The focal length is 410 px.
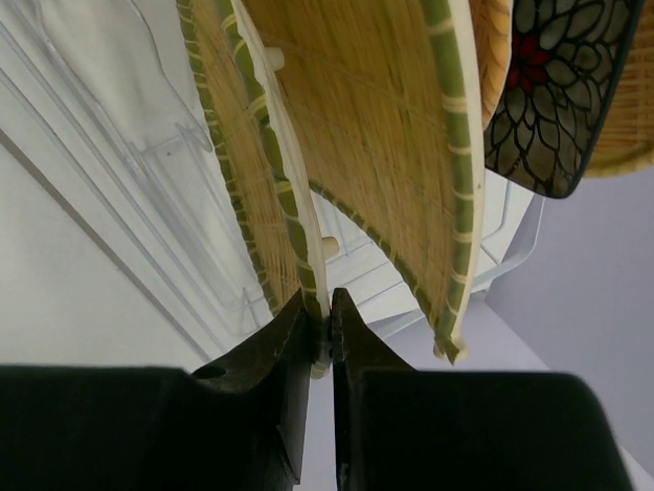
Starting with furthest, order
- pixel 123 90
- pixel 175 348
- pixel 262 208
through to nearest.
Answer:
pixel 175 348
pixel 123 90
pixel 262 208

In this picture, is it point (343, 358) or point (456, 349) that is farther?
point (456, 349)

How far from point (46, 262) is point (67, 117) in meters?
0.122

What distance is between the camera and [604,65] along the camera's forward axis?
148 mm

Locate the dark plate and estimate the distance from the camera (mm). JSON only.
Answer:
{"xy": [549, 88], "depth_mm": 182}

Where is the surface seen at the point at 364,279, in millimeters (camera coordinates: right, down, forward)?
(46, 40, 498)

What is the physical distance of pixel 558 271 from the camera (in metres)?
0.534

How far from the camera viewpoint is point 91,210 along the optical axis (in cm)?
31.2

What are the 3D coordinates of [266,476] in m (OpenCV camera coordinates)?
(-0.010, 0.037, 0.066)

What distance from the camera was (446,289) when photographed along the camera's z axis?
0.154m

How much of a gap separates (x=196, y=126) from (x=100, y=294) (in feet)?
0.575

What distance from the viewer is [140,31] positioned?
253 mm

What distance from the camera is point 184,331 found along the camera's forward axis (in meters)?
0.431

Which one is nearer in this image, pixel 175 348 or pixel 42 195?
pixel 42 195

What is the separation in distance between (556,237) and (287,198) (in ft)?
1.725

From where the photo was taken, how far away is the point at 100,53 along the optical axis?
0.253 metres

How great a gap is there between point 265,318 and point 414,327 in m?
0.253

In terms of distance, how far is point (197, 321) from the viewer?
1.408 ft
